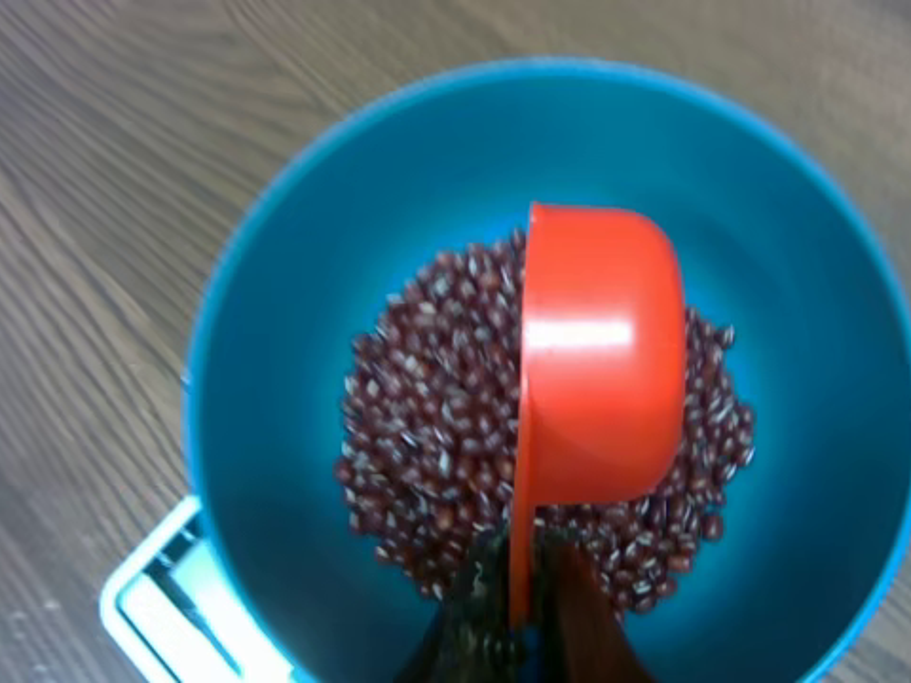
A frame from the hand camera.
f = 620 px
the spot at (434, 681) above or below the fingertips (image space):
Below
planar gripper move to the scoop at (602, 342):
Right: 1.0 cm, up: 2.9 cm
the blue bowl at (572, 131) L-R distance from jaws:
Right: 0.9 cm
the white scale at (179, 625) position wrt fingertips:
Left: 11.8 cm, down: 9.6 cm, forward: 6.9 cm
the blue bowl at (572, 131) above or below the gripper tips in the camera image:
Above
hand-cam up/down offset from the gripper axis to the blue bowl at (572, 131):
Up: 5.1 cm
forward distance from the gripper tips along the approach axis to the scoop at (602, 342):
2.0 cm
